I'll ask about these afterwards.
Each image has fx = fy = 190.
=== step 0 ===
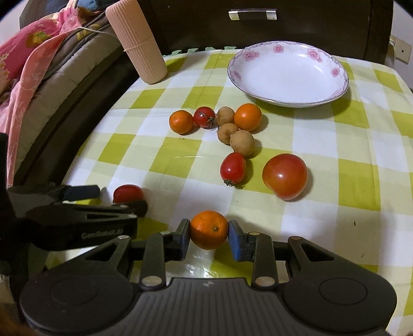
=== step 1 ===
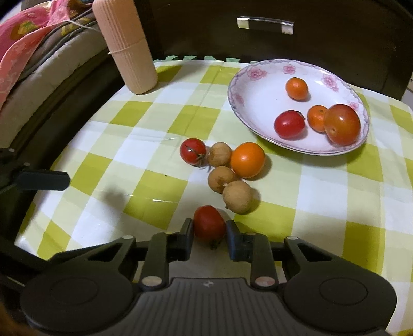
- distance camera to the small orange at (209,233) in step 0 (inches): 4.9
